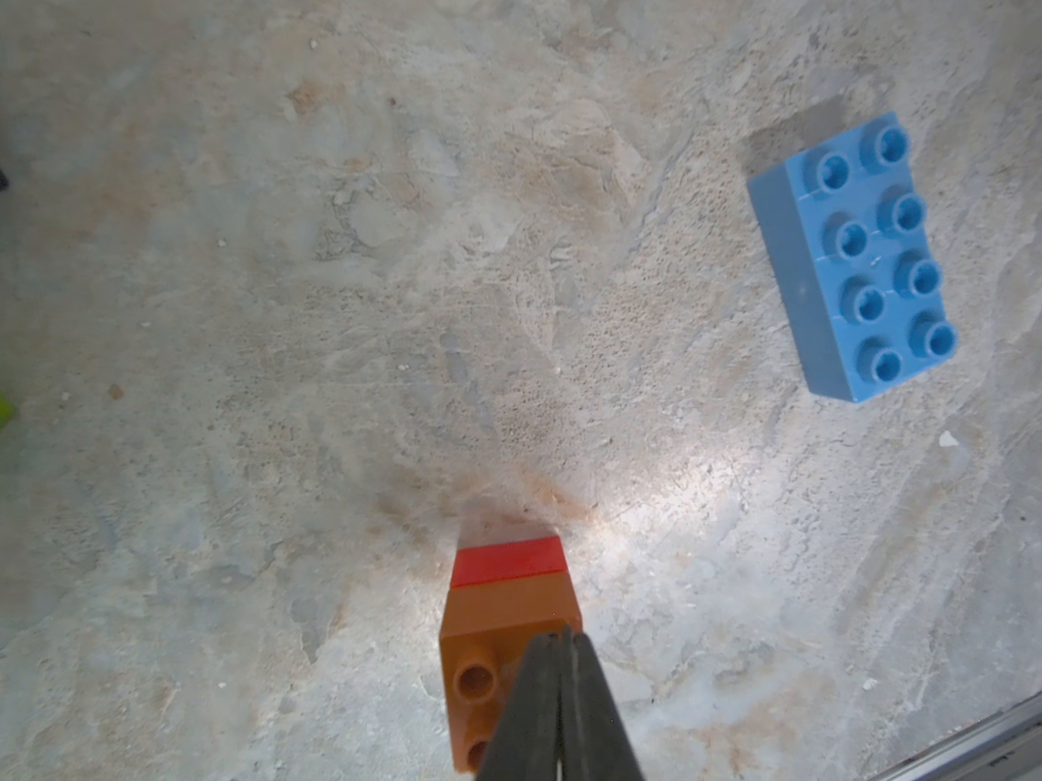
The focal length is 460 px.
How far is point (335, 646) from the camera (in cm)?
13.2
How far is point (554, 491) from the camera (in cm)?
13.3
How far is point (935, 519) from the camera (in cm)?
15.0
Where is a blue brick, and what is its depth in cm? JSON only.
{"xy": [841, 209], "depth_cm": 11.4}
